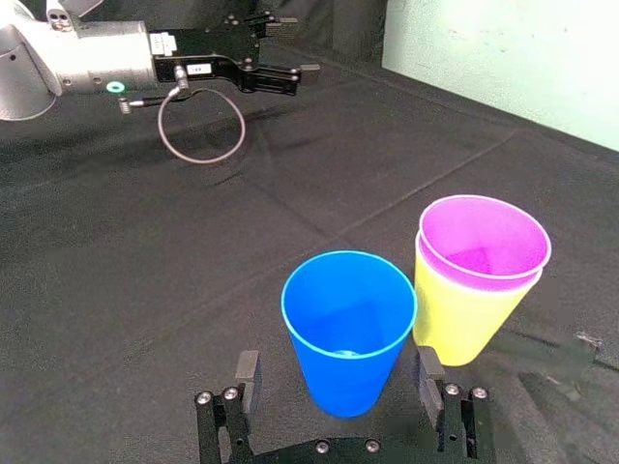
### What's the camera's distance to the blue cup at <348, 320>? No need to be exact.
9 inches

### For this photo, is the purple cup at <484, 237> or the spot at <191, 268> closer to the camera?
the purple cup at <484, 237>

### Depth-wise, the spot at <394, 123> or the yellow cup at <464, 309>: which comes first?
the yellow cup at <464, 309>

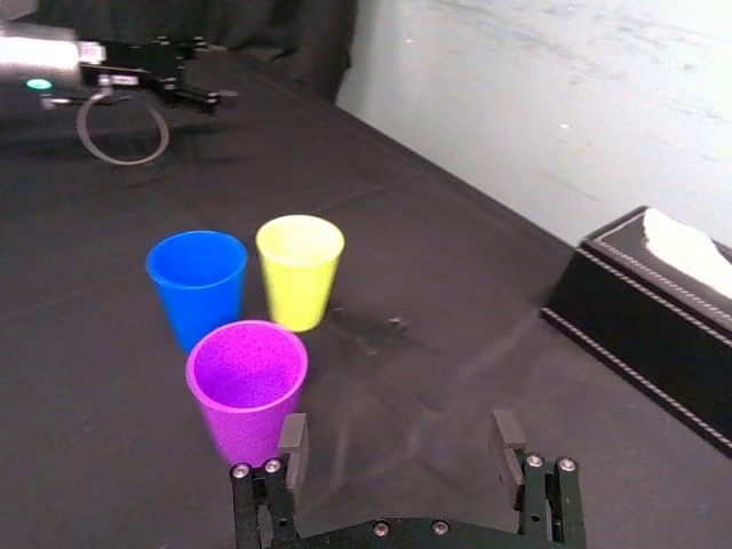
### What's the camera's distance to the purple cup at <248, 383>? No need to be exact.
12 inches

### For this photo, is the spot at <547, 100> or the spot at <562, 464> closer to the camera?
the spot at <562, 464>

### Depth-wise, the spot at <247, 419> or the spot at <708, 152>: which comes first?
the spot at <247, 419>

